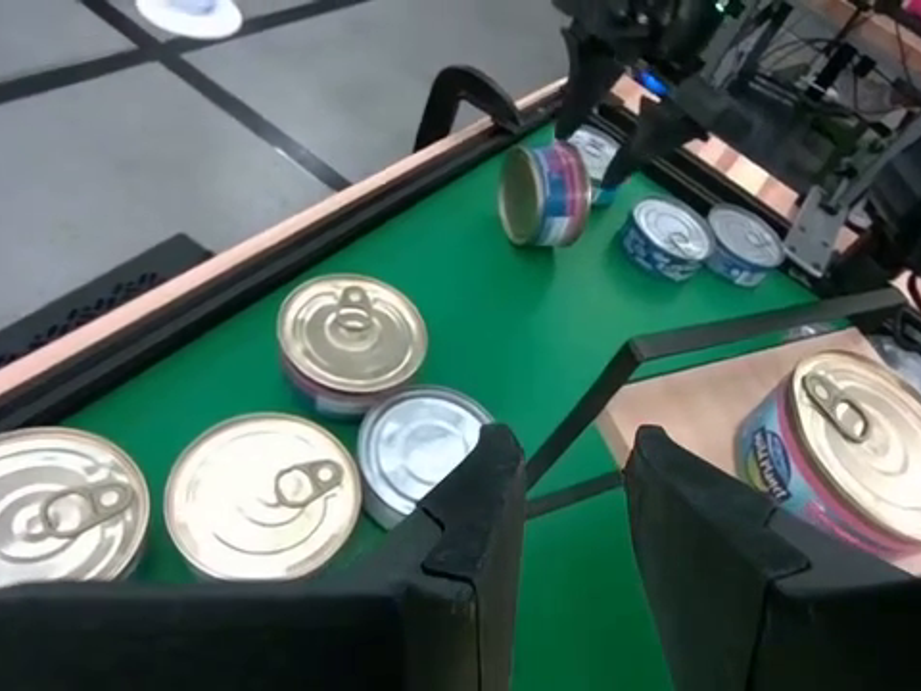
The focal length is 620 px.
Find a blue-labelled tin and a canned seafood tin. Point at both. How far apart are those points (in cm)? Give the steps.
Blue-labelled tin: pixel (664, 233), depth ~ 58.1 cm
Canned seafood tin: pixel (263, 492), depth ~ 29.7 cm
Difference in the image plane ~ 31.6 cm
Depth difference = 58.1 - 29.7 = 28.4 cm
Straight-line distance = sqrt(difference in the image plane**2 + depth difference**2) = sqrt(31.6**2 + 28.4**2) = 42.5 cm
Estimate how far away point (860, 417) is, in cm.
25.0
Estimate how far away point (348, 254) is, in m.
0.464
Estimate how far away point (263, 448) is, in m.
0.308
